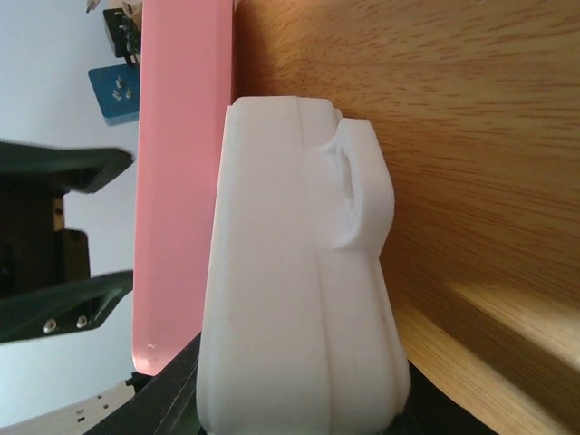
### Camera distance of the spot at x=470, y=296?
7.9 cm

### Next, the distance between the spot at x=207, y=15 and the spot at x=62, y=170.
14.6 cm

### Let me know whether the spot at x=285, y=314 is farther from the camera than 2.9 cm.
yep

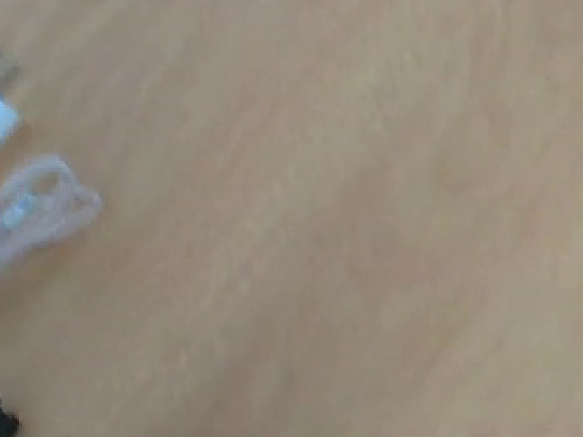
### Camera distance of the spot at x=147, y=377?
31.1 cm

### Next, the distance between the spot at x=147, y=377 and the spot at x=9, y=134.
13.0 cm

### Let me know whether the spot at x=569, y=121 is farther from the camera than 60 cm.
nope

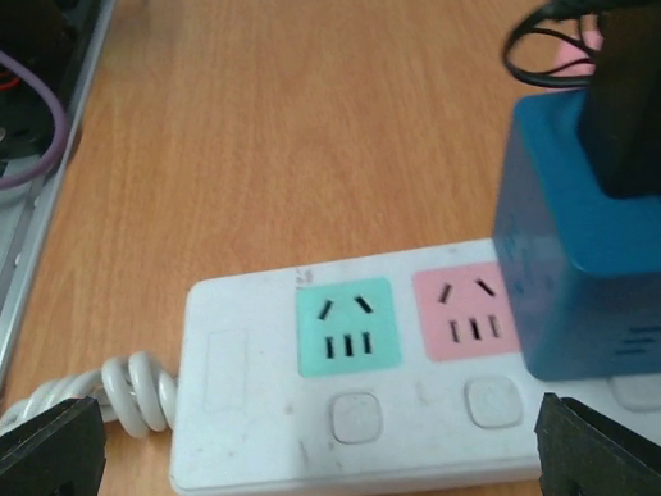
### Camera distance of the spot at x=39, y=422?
7.8 cm

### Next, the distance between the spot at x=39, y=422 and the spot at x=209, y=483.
8.7 cm

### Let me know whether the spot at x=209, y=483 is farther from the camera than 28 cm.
nope

